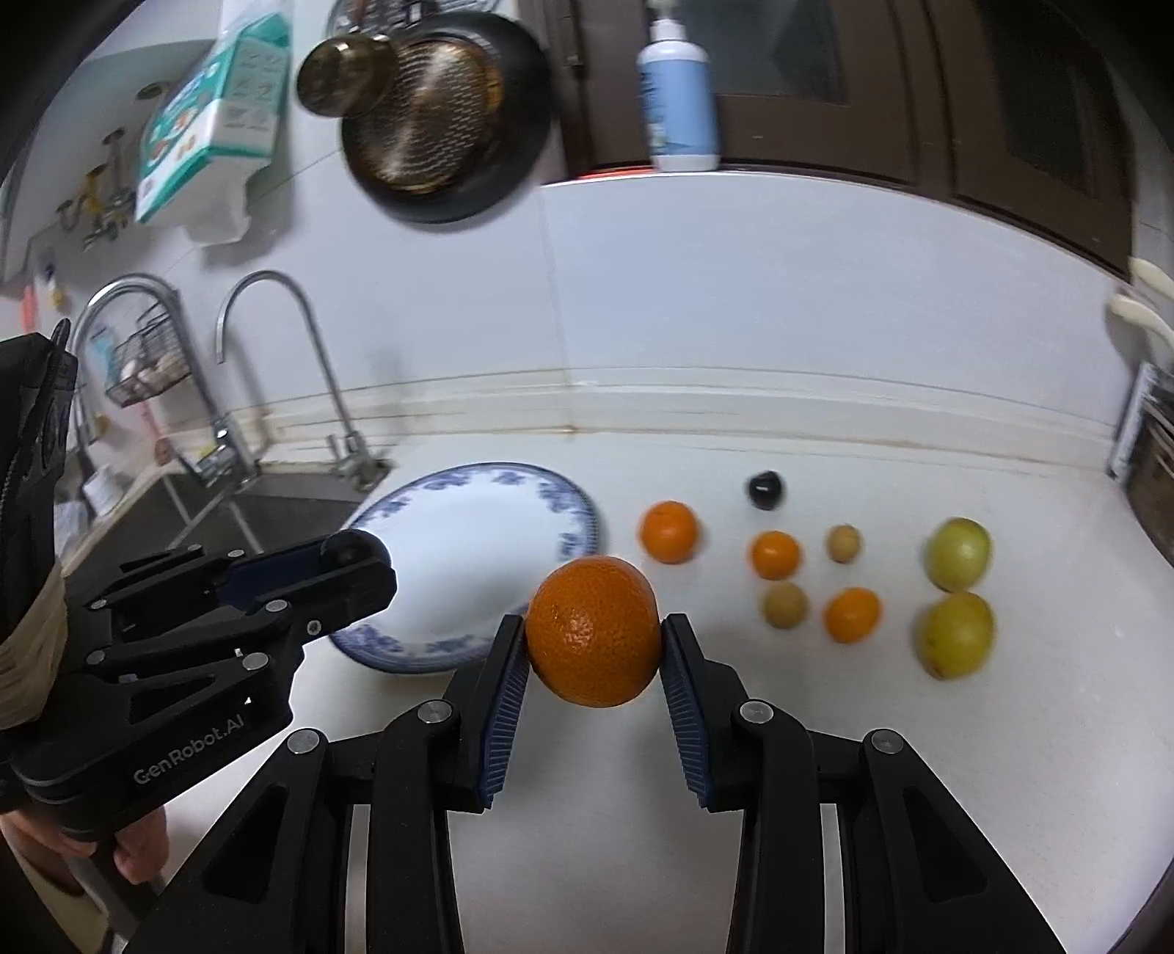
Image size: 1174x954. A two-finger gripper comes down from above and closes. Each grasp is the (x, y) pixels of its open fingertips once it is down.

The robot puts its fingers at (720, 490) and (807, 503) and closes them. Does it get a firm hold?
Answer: Yes

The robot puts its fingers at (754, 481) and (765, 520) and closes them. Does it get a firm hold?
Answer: Yes

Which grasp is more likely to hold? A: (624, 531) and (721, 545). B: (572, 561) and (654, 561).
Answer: A

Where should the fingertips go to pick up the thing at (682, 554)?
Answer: [[625, 546], [713, 545]]

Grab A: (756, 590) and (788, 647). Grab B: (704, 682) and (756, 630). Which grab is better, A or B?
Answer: A

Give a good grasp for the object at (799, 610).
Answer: [[743, 648], [814, 583]]

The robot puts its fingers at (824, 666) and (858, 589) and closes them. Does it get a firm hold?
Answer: Yes

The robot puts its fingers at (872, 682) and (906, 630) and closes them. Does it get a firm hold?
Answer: No

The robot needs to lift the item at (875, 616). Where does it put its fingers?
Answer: [[816, 607], [880, 638]]

